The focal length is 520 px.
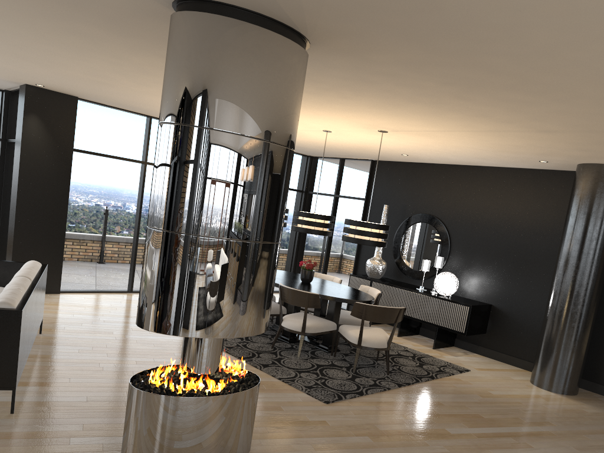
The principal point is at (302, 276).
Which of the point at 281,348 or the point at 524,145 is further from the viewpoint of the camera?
the point at 281,348

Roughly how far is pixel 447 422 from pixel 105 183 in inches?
227

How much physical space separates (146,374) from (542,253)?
5.71 metres

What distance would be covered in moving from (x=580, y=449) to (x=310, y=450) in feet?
8.42

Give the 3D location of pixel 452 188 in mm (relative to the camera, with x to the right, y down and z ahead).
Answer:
(2326, -1358, 8038)

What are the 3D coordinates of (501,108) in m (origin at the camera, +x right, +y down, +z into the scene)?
(1.58, -1.33, 4.13)

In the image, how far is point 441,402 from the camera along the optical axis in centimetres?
529

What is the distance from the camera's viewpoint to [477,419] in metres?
4.96

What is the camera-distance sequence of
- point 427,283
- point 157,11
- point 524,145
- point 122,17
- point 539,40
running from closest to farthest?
point 539,40
point 157,11
point 122,17
point 524,145
point 427,283

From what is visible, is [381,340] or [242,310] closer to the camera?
[242,310]

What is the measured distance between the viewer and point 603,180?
5.94 metres

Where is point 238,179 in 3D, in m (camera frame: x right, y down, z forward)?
(-0.36, -0.55, 2.96)

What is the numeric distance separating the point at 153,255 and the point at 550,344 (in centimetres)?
518

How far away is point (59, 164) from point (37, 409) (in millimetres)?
4335

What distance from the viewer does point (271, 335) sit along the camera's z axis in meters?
6.82

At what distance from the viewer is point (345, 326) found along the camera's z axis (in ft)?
20.1

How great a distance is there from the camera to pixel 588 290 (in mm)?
6088

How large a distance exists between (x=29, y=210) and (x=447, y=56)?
233 inches

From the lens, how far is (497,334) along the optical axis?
749 centimetres

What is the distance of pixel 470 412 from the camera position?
5148 mm

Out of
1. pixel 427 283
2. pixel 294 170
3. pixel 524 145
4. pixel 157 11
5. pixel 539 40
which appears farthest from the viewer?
pixel 294 170

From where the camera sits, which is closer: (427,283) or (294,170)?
(427,283)

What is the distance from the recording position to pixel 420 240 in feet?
27.6
